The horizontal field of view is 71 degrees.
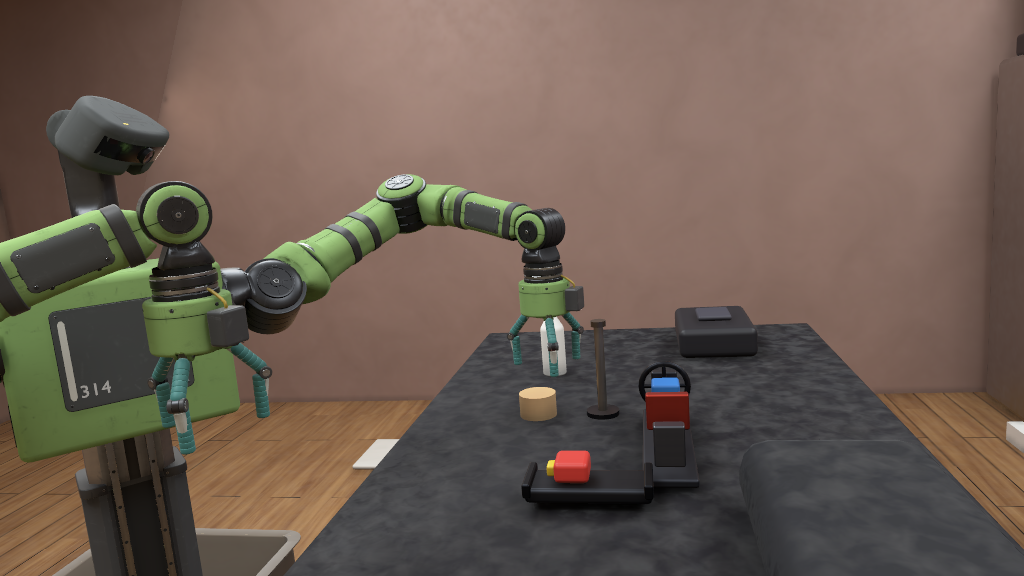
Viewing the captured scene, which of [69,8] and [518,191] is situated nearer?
[518,191]

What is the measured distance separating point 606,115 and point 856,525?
10.306 ft

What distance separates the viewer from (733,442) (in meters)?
1.349

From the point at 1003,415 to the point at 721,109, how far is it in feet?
6.398

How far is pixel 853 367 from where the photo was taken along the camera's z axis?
12.300 ft

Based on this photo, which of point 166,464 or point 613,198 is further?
point 613,198

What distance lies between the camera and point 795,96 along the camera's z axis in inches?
140.22

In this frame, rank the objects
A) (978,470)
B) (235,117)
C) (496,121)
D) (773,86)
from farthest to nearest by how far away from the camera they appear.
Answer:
1. (235,117)
2. (496,121)
3. (773,86)
4. (978,470)

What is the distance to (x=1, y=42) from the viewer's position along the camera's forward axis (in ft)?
14.020

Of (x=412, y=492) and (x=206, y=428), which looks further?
(x=206, y=428)

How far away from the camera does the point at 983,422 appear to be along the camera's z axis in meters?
3.284

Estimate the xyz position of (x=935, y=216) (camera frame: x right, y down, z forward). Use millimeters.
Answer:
(2083, -352, 3549)

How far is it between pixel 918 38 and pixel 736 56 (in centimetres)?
83.0

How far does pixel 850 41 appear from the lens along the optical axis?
3474mm

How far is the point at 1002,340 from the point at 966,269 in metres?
0.384

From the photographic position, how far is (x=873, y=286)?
365.9 cm

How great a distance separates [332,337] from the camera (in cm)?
424.3

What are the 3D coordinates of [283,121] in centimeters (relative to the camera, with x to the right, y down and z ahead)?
(-128.4, -93.6, 405.3)

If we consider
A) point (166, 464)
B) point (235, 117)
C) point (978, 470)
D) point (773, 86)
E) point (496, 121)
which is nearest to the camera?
point (166, 464)

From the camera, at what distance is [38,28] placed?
4.215 meters

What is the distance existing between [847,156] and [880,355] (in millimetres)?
1036

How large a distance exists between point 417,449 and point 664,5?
292.3 centimetres

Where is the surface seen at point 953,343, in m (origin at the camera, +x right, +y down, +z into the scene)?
(2.228, 0.280, 3.641)
